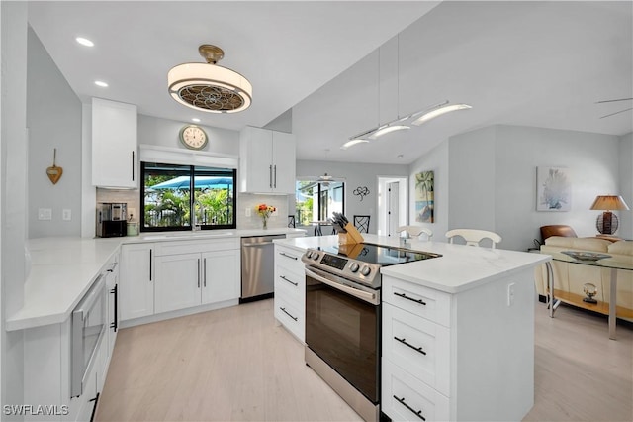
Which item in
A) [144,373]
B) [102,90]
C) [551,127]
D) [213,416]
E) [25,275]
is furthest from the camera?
[551,127]

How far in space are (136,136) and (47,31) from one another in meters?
1.46

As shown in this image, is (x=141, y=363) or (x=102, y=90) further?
(x=102, y=90)

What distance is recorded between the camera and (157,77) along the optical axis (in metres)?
2.42

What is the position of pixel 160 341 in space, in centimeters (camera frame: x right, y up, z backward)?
(-148, -123, -252)

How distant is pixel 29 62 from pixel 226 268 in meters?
3.00

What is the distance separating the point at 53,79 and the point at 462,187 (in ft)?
22.5

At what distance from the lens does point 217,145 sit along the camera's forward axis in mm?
3781

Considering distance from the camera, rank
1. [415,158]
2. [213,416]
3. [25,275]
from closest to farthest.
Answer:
[25,275]
[213,416]
[415,158]

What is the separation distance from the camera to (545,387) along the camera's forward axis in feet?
6.04

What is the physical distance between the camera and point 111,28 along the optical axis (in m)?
1.77

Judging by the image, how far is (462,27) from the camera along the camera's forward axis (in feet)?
9.36

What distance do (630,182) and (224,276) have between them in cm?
873

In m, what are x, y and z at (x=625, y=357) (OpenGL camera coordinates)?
(2.56, -1.21, -2.20)

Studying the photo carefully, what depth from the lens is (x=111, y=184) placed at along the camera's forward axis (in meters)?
2.92

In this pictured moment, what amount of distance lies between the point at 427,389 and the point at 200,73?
2184 millimetres

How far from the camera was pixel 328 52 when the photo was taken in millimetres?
2025

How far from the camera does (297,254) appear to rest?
2.31 metres

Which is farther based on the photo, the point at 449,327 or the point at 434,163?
the point at 434,163

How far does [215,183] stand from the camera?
3.84 metres

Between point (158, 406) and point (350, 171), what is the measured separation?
265 inches

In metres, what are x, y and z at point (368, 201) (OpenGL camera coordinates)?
(1.53, 0.28, -7.83)

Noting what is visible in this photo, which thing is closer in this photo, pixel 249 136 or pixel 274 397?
pixel 274 397
